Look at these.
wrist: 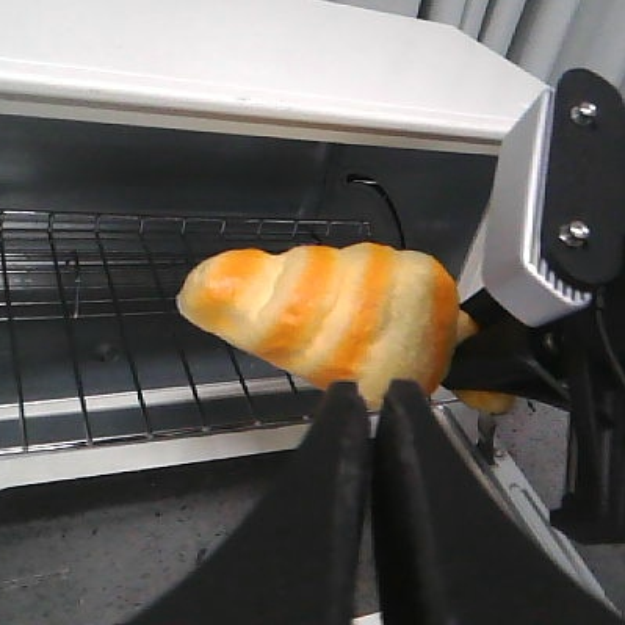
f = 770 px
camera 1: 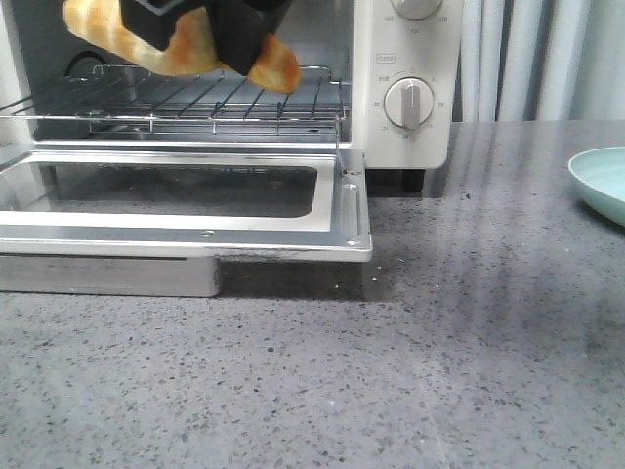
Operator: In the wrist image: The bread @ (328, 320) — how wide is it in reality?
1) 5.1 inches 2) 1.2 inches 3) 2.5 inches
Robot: 3
